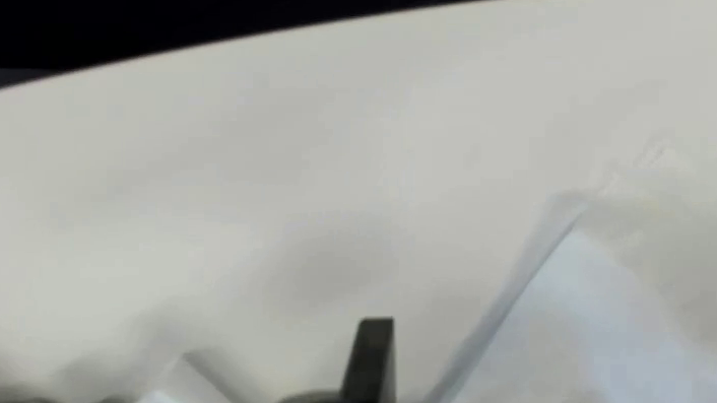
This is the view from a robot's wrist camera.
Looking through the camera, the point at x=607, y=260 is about 17.2 cm away.
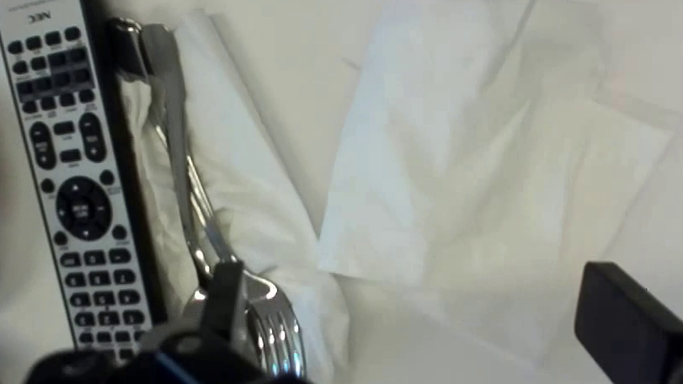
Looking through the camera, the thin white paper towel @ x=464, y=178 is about 24.2 cm away.
